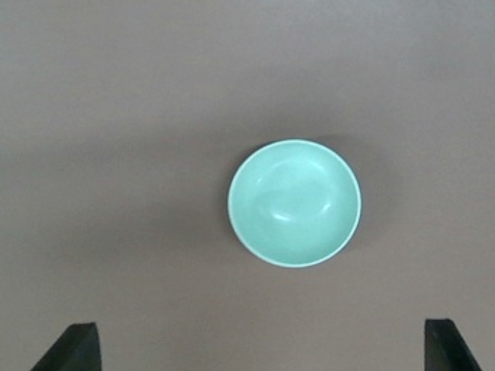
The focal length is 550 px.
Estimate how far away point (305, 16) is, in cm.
57.1
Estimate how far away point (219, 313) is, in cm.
62.6
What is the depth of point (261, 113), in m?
0.59
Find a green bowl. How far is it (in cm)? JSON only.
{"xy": [293, 191], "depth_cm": 59.8}
